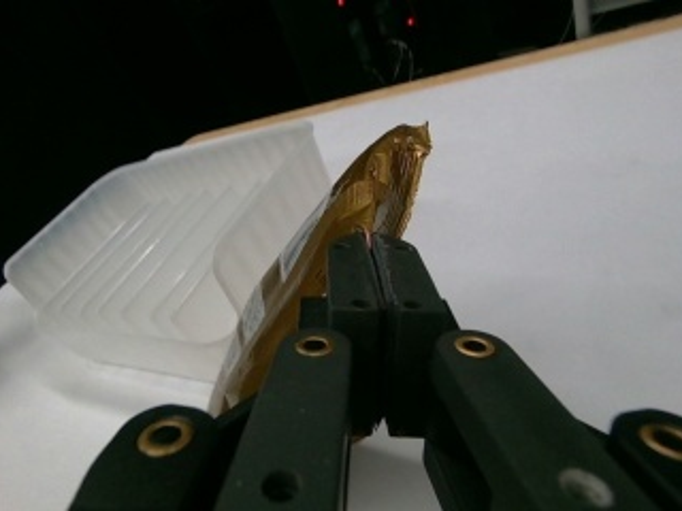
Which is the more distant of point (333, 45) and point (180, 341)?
point (333, 45)
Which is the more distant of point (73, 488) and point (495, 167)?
point (495, 167)
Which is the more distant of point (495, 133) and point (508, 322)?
point (495, 133)
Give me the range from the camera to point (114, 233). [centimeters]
38.7
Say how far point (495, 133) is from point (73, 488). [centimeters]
37.3
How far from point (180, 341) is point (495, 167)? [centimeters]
23.7
